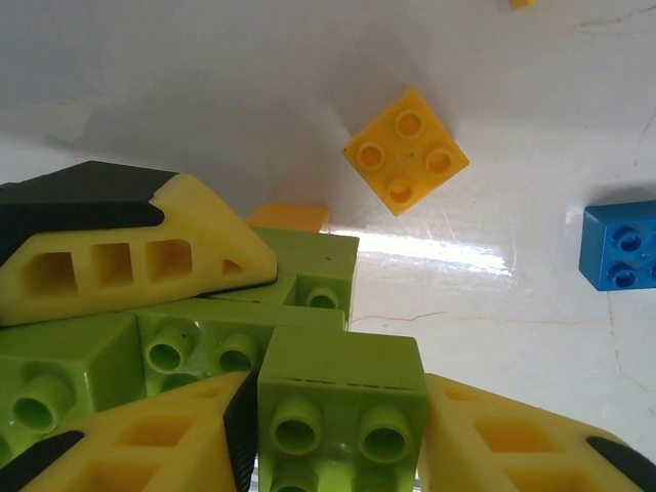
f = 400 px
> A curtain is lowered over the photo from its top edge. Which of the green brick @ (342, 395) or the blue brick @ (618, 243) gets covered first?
the blue brick
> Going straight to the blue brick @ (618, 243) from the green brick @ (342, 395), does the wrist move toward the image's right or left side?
right
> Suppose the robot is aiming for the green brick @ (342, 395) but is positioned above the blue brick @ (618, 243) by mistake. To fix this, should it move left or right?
left
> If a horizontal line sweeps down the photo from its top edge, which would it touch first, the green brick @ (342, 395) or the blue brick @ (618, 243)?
the blue brick
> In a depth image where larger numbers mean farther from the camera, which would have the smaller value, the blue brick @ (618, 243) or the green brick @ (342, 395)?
the green brick
